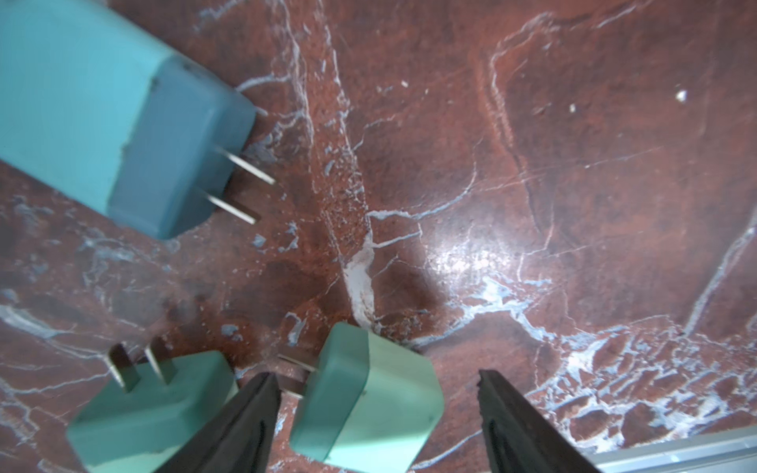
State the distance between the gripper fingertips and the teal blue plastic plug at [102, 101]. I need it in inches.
4.1

